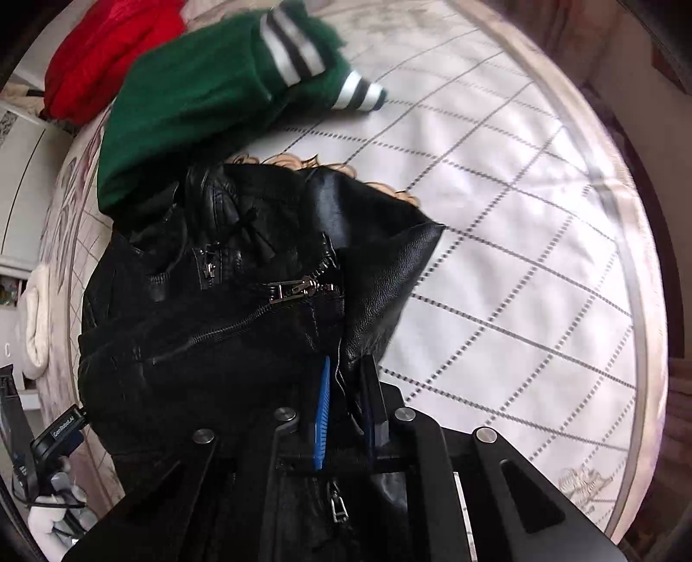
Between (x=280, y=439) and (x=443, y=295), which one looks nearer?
(x=280, y=439)

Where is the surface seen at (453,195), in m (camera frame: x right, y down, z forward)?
(0.085, -0.076, 0.195)

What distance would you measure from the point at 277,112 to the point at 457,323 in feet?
0.750

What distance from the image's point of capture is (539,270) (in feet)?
0.571

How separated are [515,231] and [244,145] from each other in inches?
10.23

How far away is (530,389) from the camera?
0.163 m

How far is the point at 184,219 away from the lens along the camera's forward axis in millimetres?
209

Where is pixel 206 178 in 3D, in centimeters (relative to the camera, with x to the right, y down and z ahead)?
(-12.5, -9.8, 19.7)

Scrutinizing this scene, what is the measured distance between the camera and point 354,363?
11.6 cm

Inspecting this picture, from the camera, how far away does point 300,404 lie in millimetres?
95

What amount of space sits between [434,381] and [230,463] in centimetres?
15.4

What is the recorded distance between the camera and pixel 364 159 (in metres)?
0.215

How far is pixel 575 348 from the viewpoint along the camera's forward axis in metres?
0.158

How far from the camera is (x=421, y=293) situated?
0.192 m

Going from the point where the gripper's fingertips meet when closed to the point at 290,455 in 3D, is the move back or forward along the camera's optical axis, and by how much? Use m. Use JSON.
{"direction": "back", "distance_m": 0.059}

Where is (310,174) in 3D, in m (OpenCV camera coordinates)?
(-0.031, -0.093, 0.201)

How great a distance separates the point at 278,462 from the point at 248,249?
0.170 metres

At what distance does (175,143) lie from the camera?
16.7cm

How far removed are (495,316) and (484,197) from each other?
0.097m

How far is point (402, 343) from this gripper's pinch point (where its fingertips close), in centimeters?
7.1

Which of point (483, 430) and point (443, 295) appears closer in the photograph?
point (483, 430)

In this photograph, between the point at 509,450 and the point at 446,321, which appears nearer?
the point at 509,450

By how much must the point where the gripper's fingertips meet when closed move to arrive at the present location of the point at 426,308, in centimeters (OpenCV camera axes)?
(5.6, -2.3, 6.1)

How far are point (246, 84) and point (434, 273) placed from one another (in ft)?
0.696

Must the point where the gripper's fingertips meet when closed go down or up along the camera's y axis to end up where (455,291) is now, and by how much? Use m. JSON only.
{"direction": "up", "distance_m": 0.035}
